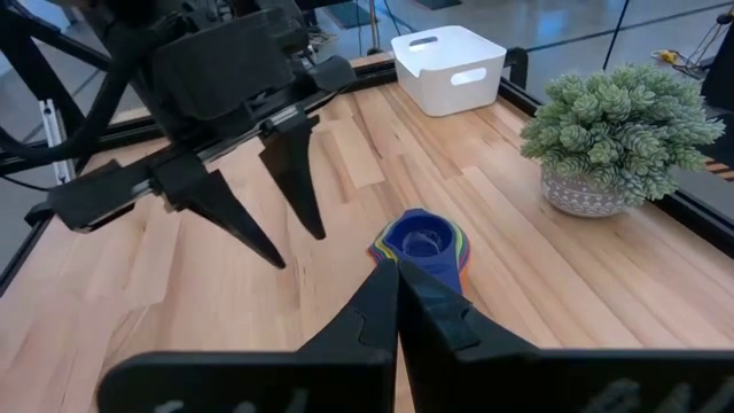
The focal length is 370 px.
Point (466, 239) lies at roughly 12.5 inches from the camera.
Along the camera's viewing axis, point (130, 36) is 7.1 inches out.
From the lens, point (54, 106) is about 24.1 inches away.
